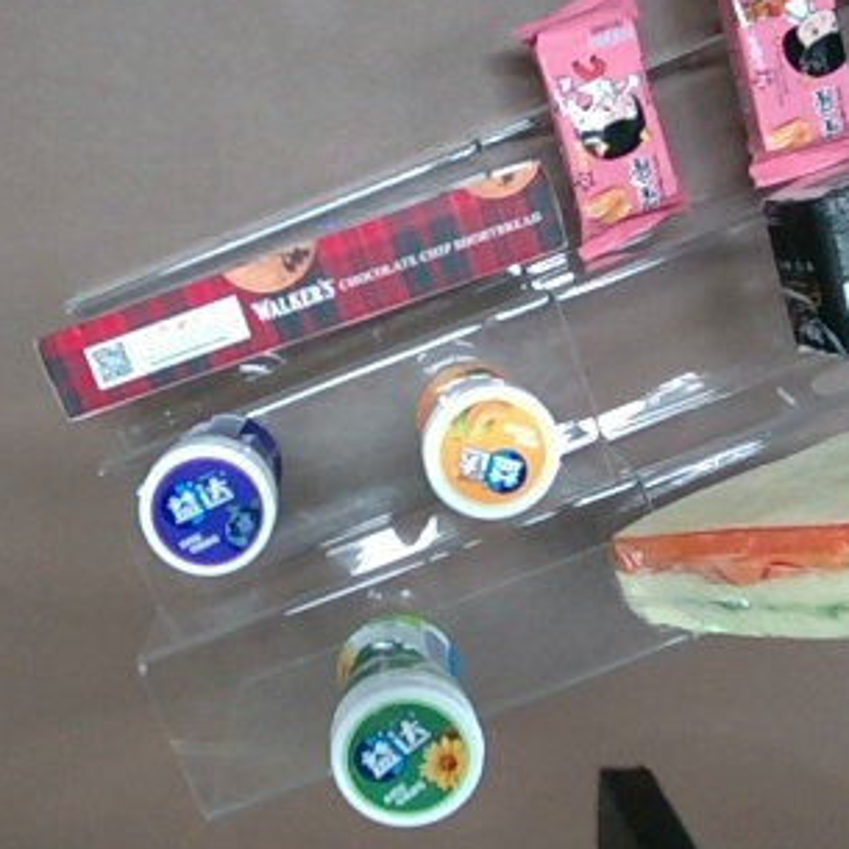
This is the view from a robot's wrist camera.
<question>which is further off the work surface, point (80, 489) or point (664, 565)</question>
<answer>Of point (80, 489) and point (664, 565), point (664, 565) is higher.</answer>
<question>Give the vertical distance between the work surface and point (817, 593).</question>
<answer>Measured up from the work surface, point (817, 593) is at 0.217m.</answer>
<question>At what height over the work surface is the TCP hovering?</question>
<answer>The fingertips are 0.446m off the work surface.</answer>
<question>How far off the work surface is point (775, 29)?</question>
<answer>Point (775, 29) is 0.070m above the work surface.</answer>
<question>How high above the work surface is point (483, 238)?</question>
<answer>Measured up from the work surface, point (483, 238) is at 0.113m.</answer>
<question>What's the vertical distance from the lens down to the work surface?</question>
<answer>The lens's height over the work surface is 0.591m.</answer>
